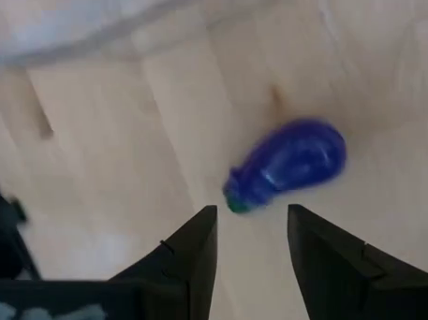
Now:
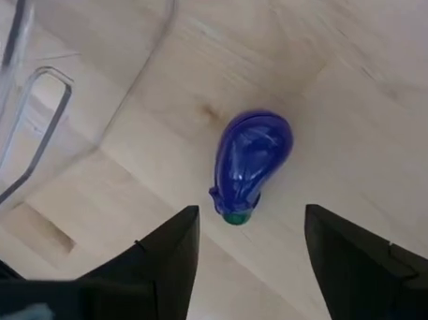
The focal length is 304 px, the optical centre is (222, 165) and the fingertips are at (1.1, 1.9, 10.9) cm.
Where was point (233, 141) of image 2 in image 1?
[288, 142]
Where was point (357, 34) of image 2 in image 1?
out of view
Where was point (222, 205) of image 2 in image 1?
[236, 188]
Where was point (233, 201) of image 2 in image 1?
[249, 191]
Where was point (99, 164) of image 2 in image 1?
[131, 77]
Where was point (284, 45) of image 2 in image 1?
[388, 79]
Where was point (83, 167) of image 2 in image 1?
[112, 69]
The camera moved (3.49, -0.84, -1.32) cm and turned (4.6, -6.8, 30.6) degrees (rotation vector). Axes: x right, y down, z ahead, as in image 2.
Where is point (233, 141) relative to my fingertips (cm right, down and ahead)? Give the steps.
In image 1: (288, 142)
Lens distortion: small
Corrected for the turn = (288, 142) rotated by (-4.6, 6.8, -30.6) degrees = (309, 124)
Parallax in x = 309 - 233 = 76 px
Pixels from centre = 309 - 222 = 87 px
Depth = (focal length * move right - pixels from centre * move ahead) / parallax = (304 * 3.49 - 87 * (-1.32)) / 76 = (1060.96 - (-114.84)) / 76 = 1175.8 / 76 = 15.5 cm
Right of the camera = (x - centre x) * depth / focal length = (233 - 222) * 15.5 / 304 = 0.6 cm
Down from the camera = (y - centre y) * depth / focal length = (141 - 165) * 15.5 / 304 = -1.2 cm
From the fingertips = (right, down, depth) - fingertips = (0.6, -1.2, 15.5) - (1.1, 1.9, 10.9) = (-0.5, -3.1, 4.6) cm
If I closed now, would that point be between the fingertips? no
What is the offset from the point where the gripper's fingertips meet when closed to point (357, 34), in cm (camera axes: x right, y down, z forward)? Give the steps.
In image 1: out of view, so can't triangulate
Depth by eye: about 14.2 cm
Right of the camera = (x - centre x) * depth / focal length = (357 - 222) * 14.2 / 304 = 6.3 cm
Down from the camera = (y - centre y) * depth / focal length = (34 - 165) * 14.2 / 304 = -6.1 cm
From the fingertips = (right, down, depth) - fingertips = (6.3, -6.1, 14.2) - (1.1, 1.9, 10.9) = (5.2, -8.0, 3.3) cm
If I closed now, would that point be between the fingertips? no
